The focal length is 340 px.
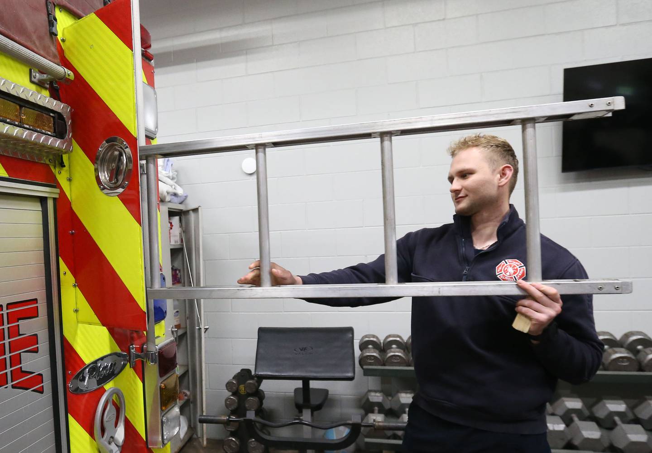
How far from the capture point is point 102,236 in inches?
36.1

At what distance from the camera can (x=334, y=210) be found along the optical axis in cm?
248

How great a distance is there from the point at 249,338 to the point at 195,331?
407 mm

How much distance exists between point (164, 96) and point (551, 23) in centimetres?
277

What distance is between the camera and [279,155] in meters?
2.54

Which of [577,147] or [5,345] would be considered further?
[577,147]

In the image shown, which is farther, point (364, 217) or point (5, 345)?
point (364, 217)

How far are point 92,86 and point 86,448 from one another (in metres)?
1.00

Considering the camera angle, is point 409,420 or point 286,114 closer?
point 409,420

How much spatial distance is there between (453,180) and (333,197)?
1403 mm

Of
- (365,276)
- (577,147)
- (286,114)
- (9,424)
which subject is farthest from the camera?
(286,114)

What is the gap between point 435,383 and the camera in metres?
1.17

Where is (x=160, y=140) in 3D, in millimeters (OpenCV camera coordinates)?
(-1312, -680, 2709)

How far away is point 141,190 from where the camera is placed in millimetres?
874

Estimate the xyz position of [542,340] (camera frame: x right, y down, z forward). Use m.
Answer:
(0.58, 0.31, 0.92)

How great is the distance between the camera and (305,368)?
6.24 feet

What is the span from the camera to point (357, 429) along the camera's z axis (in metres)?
1.92

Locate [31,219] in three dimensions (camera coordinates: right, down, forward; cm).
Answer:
(-77, -2, 90)

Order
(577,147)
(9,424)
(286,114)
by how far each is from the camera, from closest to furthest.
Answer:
(9,424) → (577,147) → (286,114)

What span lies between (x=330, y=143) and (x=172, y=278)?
1536 mm

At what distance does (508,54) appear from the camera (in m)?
2.24

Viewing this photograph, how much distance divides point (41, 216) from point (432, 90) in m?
2.24

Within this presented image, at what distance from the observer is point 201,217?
8.15 feet
